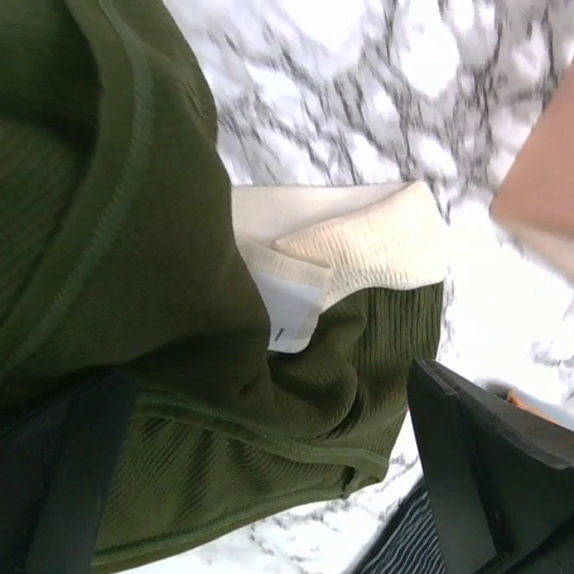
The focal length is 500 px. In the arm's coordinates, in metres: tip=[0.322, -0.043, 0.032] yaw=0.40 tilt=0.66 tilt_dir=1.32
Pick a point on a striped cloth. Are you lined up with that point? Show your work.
Striped cloth: pixel (401, 573)
Where the gripper would land if lowered straight down: (266, 371)
Error right in the picture ≈ 0.081 m
Error up in the picture ≈ -0.147 m
Picture right, in the arm's axes = (cos(yaw), sin(yaw)) = (cos(0.40), sin(0.40)) = (0.921, 0.389)
Picture up, in the arm's axes = (-sin(yaw), cos(yaw)) = (-0.389, 0.921)
Move = error right · picture right + error up · picture up = 0.081 · (0.921, 0.389) + (-0.147) · (-0.389, 0.921) = (0.132, -0.104) m
New position = tip + move = (0.322, -0.043) + (0.132, -0.104) = (0.454, -0.147) m
Length of the move = √(0.132² + (-0.104)²) = 0.168 m
Lined up (within 0.02 m)? 0.168 ≥ 0.02, so no
